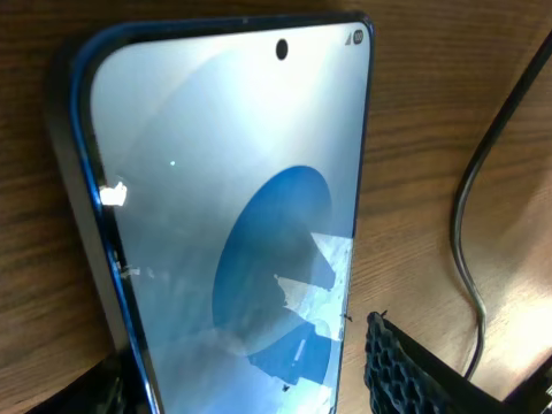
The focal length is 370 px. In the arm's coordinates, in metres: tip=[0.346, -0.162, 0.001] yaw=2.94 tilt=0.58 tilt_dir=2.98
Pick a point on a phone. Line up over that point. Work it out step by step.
Phone: at (207, 109)
Spot straight below the gripper: (258, 330)
Error right in the picture ≈ -0.012 m
Error up in the picture ≈ 0.058 m
Picture right, in the arm's axes = (cos(yaw), sin(yaw)) = (cos(2.94), sin(2.94)) = (-0.980, 0.200)
Picture up, in the arm's axes = (-sin(yaw), cos(yaw)) = (-0.200, -0.980)
Move = error right * picture right + error up * picture up = -0.012 * (-0.980, 0.200) + 0.058 * (-0.200, -0.980) = (0.000, -0.059) m
Goal = tip + move = (0.346, -0.162) + (0.000, -0.059) = (0.346, -0.221) m
Length of the move = sqrt(0.000^2 + (-0.059)^2) = 0.059 m
Already lined up (within 0.02 m)? 0.059 >= 0.02, so no
